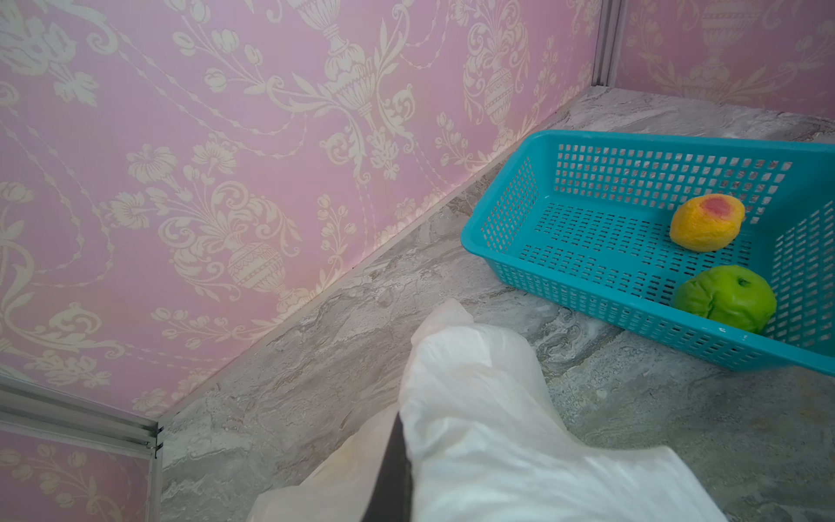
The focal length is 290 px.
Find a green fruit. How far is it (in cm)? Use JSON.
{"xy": [729, 296], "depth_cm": 29.6}
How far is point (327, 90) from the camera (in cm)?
43.4
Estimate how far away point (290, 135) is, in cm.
43.6
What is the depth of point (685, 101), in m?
0.594
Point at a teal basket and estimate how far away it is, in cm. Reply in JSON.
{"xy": [566, 227], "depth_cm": 49.8}
